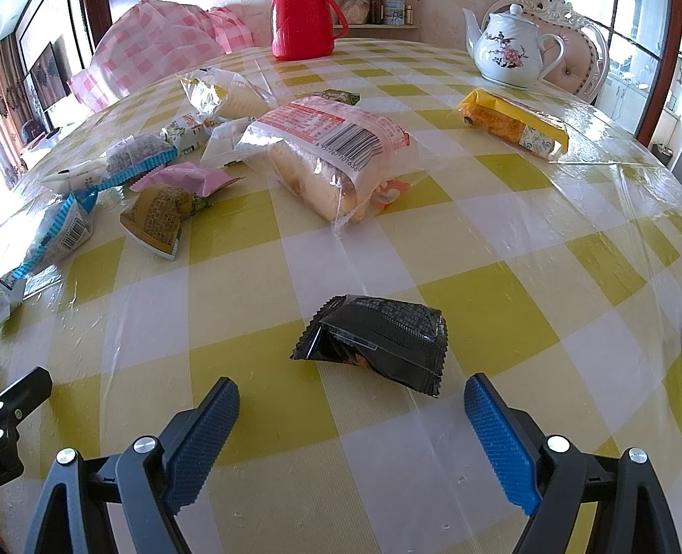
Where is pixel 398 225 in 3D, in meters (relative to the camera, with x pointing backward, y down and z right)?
(-0.180, -0.030, 0.033)

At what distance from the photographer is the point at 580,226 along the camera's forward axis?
18.1 cm

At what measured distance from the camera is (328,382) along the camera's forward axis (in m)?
0.121

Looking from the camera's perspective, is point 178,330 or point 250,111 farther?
point 250,111

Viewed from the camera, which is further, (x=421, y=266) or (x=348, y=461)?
(x=421, y=266)

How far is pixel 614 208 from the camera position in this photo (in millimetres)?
199

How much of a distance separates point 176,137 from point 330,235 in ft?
0.640

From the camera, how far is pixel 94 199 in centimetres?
20.7

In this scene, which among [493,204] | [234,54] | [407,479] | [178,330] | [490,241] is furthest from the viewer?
[234,54]

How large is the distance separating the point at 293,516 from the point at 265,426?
38mm

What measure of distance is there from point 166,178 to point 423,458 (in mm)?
246

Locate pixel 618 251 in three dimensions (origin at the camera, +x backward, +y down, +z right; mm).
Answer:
(-165, -24, 208)

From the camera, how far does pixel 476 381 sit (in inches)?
3.94

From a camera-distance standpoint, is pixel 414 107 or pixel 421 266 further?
pixel 414 107

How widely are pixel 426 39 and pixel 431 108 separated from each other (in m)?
1.152

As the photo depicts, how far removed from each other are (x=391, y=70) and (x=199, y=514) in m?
0.583

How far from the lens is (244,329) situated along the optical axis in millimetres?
138

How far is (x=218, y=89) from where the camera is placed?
0.708ft

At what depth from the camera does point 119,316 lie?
0.146m

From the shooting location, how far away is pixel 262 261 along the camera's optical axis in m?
0.166

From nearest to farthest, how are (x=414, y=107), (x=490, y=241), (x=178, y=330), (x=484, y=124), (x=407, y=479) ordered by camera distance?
(x=407, y=479) < (x=178, y=330) < (x=490, y=241) < (x=484, y=124) < (x=414, y=107)

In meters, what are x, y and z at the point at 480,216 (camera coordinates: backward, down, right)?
(-0.185, -0.040, 0.089)

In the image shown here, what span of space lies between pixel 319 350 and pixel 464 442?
0.222 ft
